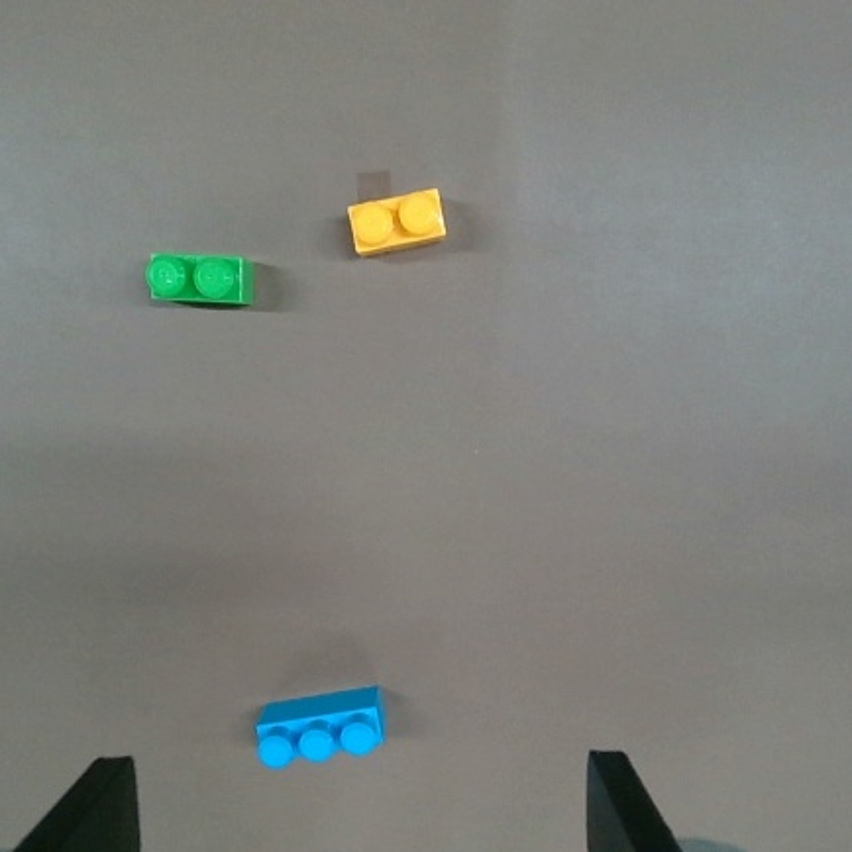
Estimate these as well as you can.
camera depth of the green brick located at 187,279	52.3 centimeters.
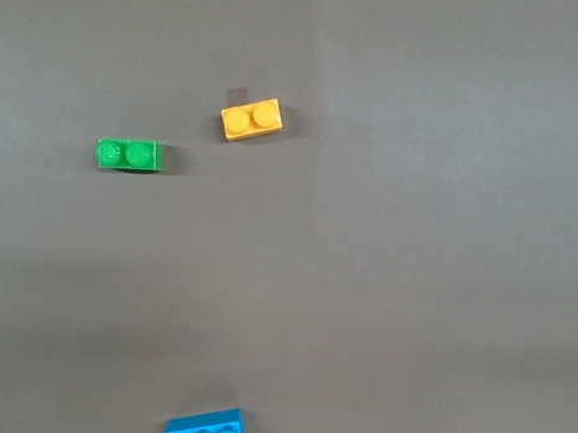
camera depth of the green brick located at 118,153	51.3 centimeters.
